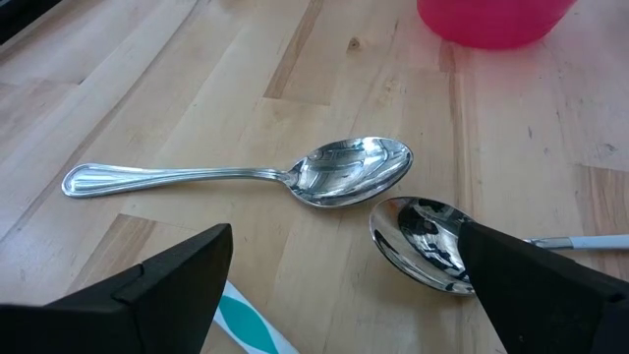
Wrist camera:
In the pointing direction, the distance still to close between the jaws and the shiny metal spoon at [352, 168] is 4.7 cm.
